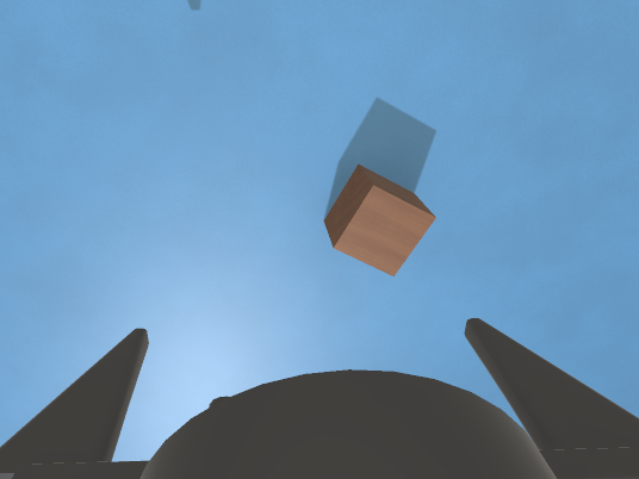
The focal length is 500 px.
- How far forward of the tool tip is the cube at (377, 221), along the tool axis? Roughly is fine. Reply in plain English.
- In the pointing direction, the distance still to close between the jaws and the cube at (377, 221) is 0.06 metres.
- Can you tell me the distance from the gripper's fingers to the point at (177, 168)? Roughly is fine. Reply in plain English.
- The gap between the jaw tips and the point at (177, 168) is about 0.09 metres.
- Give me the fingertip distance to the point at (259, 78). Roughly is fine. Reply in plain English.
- The gap between the jaw tips and the point at (259, 78) is about 0.10 metres.
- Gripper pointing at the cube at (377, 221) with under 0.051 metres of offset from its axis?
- yes
